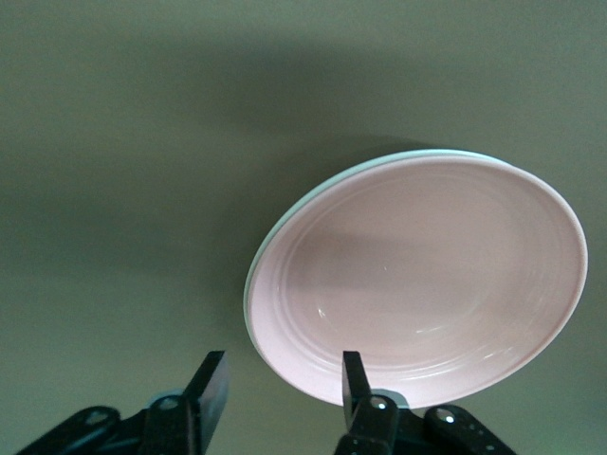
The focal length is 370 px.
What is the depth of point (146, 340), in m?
0.257
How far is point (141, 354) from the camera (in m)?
0.264
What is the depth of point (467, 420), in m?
0.105
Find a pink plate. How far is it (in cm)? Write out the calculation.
Pixel: (434, 263)
Edge pixels: (248, 278), (584, 278)
Span in the image = 584 − 248 = 336 px
Actual span ≈ 21.3 cm
Depth = focal length × actual span / span in the image = 370 × 21.3 / 336 = 23.5 cm
